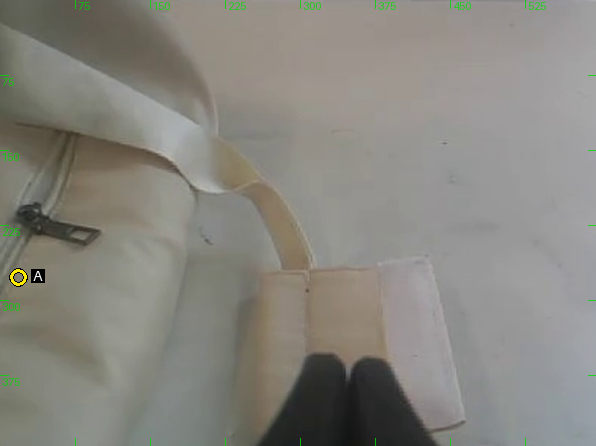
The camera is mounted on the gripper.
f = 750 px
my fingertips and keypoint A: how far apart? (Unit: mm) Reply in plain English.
That's about 210 millimetres.

